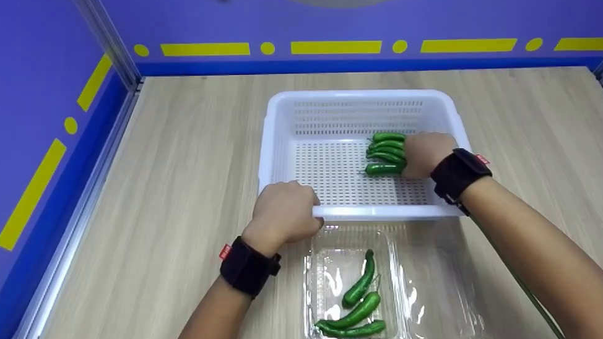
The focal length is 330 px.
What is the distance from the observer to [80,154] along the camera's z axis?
2.306 feet

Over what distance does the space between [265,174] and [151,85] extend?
1.559 feet

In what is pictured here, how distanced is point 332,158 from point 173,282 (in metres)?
0.369

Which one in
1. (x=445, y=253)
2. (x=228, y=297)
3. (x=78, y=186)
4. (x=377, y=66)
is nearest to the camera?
(x=228, y=297)

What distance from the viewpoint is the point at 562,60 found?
2.619ft

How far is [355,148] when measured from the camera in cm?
67.8

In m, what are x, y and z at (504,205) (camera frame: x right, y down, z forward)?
(0.257, 0.046, 0.411)

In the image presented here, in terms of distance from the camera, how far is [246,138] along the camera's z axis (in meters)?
0.716

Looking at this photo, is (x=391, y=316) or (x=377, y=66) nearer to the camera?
(x=391, y=316)

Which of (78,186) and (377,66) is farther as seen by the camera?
(377,66)

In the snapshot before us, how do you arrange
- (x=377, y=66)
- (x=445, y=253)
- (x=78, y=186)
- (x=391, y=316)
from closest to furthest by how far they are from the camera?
(x=391, y=316) < (x=445, y=253) < (x=78, y=186) < (x=377, y=66)

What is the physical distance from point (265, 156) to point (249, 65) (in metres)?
0.377

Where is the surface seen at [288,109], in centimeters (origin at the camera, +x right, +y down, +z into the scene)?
(-2.5, -11.6, 63.7)

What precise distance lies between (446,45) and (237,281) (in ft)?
2.365

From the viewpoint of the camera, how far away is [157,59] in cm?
83.9

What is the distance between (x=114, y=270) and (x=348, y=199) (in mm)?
425

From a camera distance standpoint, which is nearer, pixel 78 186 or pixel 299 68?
pixel 78 186

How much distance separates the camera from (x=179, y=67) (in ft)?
2.796

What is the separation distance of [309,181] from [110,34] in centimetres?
58.4

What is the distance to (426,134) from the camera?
547mm

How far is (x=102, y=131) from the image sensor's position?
0.782 m

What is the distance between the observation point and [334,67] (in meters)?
0.826

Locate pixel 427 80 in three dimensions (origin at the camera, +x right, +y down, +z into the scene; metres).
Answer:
(0.311, -0.220, 0.809)
